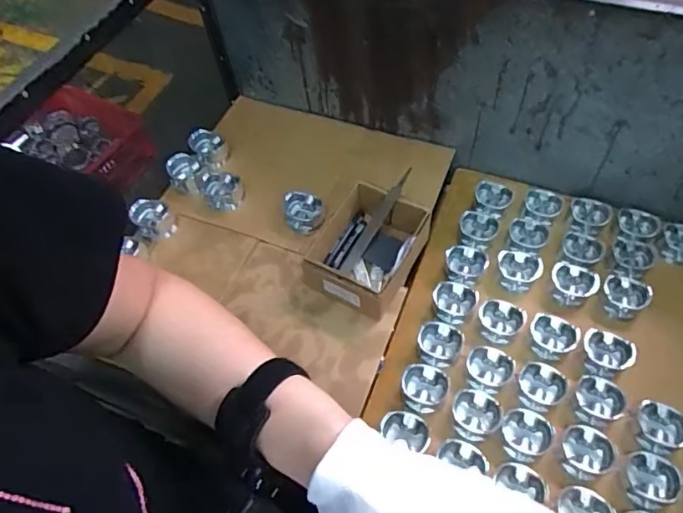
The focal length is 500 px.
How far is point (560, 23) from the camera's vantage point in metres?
0.769

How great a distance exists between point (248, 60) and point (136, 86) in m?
0.827

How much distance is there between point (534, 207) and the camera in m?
0.986

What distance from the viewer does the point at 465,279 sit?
3.011 feet

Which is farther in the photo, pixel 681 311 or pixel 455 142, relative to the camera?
pixel 455 142

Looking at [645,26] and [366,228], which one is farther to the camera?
[366,228]

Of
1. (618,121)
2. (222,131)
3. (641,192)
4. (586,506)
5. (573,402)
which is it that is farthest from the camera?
(222,131)

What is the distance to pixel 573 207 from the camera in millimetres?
975

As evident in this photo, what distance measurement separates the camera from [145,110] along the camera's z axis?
176.0 cm

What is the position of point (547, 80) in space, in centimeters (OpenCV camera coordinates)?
(36.3, -30.9, 85.6)

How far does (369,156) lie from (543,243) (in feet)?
1.358

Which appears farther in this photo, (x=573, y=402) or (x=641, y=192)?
(x=641, y=192)

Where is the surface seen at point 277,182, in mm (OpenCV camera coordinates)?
(-141, -163, 1117)

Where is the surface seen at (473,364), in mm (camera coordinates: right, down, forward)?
(219, 178, 829)

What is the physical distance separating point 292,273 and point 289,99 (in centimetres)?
45.5

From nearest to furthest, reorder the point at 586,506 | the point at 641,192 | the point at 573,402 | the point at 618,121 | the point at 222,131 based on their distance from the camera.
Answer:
the point at 586,506, the point at 573,402, the point at 618,121, the point at 641,192, the point at 222,131

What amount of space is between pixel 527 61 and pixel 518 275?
14.88 inches

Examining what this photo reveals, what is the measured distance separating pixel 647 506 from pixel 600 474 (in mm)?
68

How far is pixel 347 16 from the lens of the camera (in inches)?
36.93

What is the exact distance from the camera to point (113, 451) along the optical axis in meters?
0.370

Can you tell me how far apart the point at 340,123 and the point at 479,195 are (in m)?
0.359

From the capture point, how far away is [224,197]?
0.979 m

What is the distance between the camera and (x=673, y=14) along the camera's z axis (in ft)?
2.251
